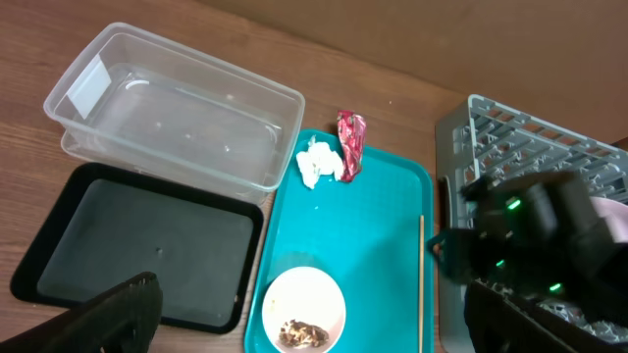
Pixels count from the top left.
How much extra distance from the camera does the point at (53, 45) have compared with the point at (105, 216)? Use mm. Don't use digits. Seventy-five millimetres
How much extra distance from the camera does the point at (409, 137) have compared with the point at (280, 327)? Use mm. Don't use digits. Two hundred forty-four millimetres
Depth of the point at (481, 194) from the viewer? Use mm. Don't use digits. Three hundred ninety-six millimetres
What's the camera's distance to the point at (462, 135)? Use mm. Don't use digits. Six hundred forty-one millimetres
What's the depth of the point at (85, 185) in this frame? Use mm. Don't use digits. Four hundred fifty-five millimetres
Any idea how far the point at (481, 194) is from the point at (53, 45)? Use mm. Don't use digits. Seven hundred two millimetres
Find the distance between the point at (409, 137) and the point at (105, 216). Use mm. Don't use digits. Five hundred eighty millimetres
